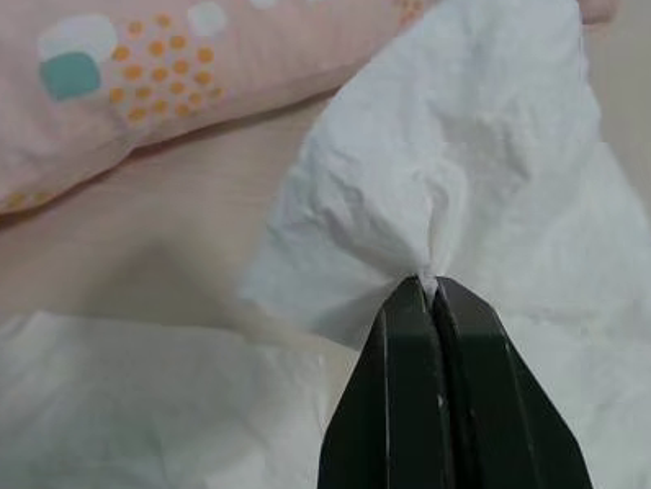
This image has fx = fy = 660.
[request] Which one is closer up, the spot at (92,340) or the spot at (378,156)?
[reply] the spot at (378,156)
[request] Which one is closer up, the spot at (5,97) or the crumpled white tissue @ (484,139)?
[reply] the crumpled white tissue @ (484,139)
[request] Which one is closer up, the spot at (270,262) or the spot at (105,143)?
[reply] the spot at (270,262)
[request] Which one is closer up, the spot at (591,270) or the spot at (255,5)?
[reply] the spot at (591,270)
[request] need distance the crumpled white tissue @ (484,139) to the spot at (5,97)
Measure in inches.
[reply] 10.0 inches
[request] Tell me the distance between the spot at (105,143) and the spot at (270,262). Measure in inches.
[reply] 9.5 inches
